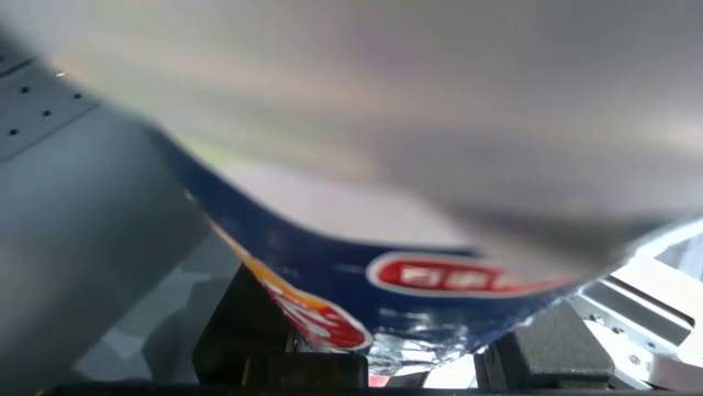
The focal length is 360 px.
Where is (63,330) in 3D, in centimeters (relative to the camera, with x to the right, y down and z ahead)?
(-17.5, 7.7, 21.7)

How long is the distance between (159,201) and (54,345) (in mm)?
107

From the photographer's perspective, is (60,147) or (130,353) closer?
(130,353)

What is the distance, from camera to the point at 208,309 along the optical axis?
0.772 ft

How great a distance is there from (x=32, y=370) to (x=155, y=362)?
2.57 inches

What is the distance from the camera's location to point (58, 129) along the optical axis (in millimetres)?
282

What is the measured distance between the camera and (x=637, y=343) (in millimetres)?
314

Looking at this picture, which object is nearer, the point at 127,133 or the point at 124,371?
the point at 124,371

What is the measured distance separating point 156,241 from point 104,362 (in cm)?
7.9

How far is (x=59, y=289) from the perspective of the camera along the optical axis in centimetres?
22.8

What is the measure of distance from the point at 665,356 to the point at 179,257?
1.330ft

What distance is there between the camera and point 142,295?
0.765ft

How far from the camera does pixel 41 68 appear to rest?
10.05 inches

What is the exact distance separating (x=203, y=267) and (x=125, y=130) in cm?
13.8

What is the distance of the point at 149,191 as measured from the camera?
0.27 m

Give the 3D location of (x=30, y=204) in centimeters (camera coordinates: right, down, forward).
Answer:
(-22.5, 0.1, 25.0)

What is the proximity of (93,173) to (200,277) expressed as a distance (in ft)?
0.39

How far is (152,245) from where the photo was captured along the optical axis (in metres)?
0.25

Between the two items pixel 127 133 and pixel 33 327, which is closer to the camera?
pixel 33 327

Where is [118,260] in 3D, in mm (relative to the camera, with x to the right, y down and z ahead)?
(-157, 38, 241)

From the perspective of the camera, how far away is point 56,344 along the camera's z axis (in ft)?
0.70
